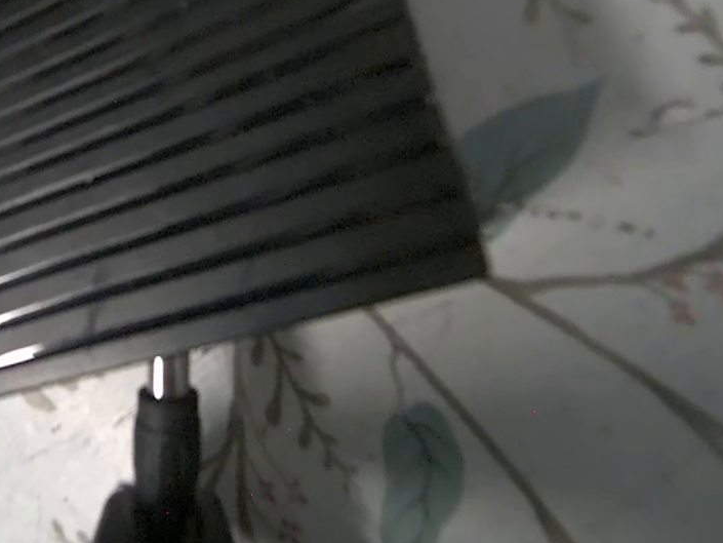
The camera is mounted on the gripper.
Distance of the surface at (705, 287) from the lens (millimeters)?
94 millimeters
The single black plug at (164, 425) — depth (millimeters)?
85 millimeters
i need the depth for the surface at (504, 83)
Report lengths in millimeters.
90 millimeters
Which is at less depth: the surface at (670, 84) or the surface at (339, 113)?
the surface at (339, 113)
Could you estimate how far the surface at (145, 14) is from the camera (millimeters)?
67 millimeters
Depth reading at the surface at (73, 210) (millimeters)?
72 millimeters
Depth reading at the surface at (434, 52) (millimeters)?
90 millimeters
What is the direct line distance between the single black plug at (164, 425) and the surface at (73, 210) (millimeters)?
28 millimeters
